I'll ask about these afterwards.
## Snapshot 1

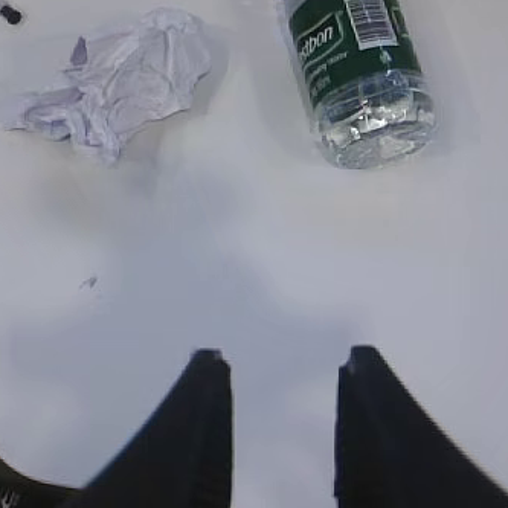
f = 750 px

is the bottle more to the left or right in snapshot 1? right
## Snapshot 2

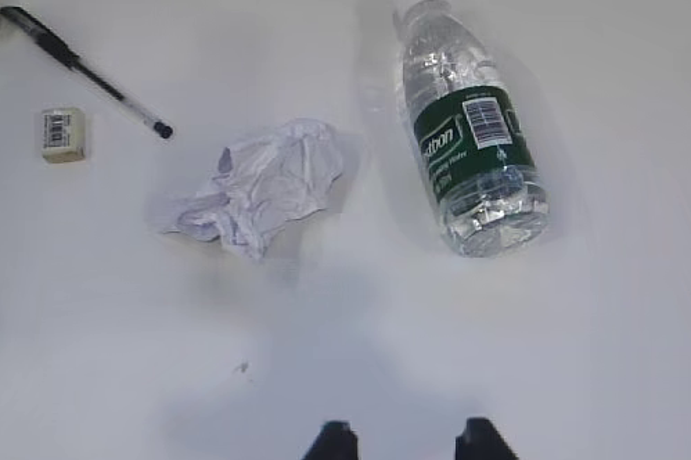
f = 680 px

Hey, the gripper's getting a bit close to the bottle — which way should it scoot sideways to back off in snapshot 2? left
